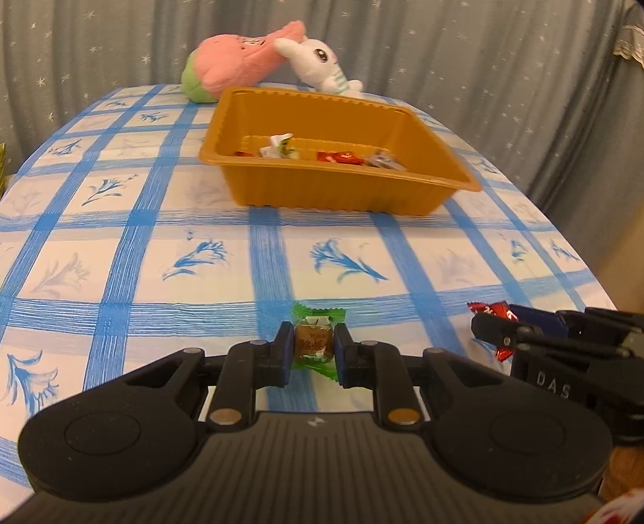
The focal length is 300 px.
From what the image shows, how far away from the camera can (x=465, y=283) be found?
0.262 metres

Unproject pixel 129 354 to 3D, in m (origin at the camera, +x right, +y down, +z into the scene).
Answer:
(-0.120, 0.058, 0.156)

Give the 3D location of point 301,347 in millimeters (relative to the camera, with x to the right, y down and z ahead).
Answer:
(-10, 43, 148)

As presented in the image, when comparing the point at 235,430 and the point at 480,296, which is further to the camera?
the point at 480,296

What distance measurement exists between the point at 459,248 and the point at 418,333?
0.132m

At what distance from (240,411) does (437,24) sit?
98.8 cm

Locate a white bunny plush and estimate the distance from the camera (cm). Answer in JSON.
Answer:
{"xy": [323, 67], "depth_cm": 44.8}

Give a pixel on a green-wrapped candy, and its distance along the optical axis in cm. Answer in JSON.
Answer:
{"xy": [315, 342], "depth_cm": 14.8}

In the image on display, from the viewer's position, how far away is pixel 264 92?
35.3 centimetres

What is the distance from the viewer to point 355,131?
0.408 meters

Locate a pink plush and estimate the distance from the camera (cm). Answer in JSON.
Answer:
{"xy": [230, 65], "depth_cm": 40.6}

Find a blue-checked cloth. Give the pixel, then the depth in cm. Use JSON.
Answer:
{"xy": [120, 242], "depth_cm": 21.6}

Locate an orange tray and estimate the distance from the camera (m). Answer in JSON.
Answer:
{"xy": [445, 160], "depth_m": 0.320}

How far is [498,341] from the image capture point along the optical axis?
161 mm

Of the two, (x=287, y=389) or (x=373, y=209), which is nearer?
(x=287, y=389)

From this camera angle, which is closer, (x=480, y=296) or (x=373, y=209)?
(x=480, y=296)

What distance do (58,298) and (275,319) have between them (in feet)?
0.561

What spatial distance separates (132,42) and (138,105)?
0.269 meters

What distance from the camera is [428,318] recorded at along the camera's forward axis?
0.735 feet

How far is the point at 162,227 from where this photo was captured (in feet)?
0.784

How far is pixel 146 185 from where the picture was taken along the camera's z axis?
0.276 meters

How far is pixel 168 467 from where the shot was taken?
0.135 ft
